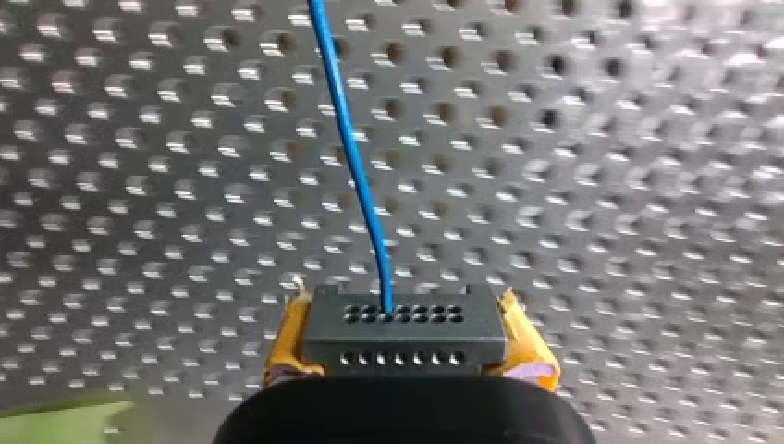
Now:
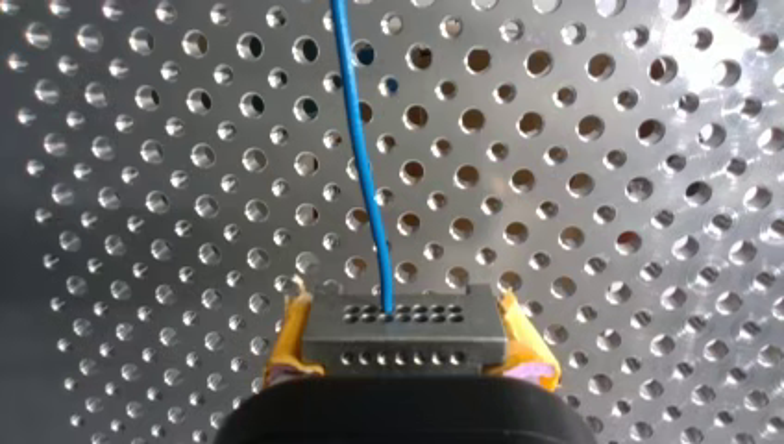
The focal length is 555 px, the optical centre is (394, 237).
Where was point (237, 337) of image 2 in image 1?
[110, 129]
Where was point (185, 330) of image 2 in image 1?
[52, 122]
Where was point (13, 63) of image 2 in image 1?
out of view
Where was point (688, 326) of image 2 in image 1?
[580, 100]
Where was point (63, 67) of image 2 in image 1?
out of view
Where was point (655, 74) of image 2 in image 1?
out of view
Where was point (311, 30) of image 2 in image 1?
out of view
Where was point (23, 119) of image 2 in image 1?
out of view
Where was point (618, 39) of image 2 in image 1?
out of view
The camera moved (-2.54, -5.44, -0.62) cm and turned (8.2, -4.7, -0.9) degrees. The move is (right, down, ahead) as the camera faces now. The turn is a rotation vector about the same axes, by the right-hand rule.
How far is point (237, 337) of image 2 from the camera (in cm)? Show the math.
In image 1: (110, 129)
Lens distortion: small
Without the rotation = (110, 129) rotated by (-8.2, 4.7, 0.9) degrees = (171, 208)
Disparity in y = 208 − 337 = -129 px
Pixels from centre = 208 − 237 = -29 px
Depth = (focal length × move down − pixels from centre × move ahead) ÷ disparity = (555 × (-5.44) − (-29) × (-0.62)) ÷ (-129) = (-3019.2 − 17.98) ÷ (-129) = -3037.18 ÷ (-129) = 23.5 cm
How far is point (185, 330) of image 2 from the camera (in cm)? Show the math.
In image 1: (52, 122)
Lens distortion: small
Without the rotation = (52, 122) rotated by (-8.2, 4.7, 0.9) degrees = (119, 202)
Disparity in y = 202 − 330 = -128 px
Pixels from centre = 202 − 237 = -35 px
Depth = (focal length × move down − pixels from centre × move ahead) ÷ disparity = (555 × (-5.44) − (-35) × (-0.62)) ÷ (-128) = (-3019.2 − 21.7) ÷ (-128) = -3040.9 ÷ (-128) = 23.8 cm
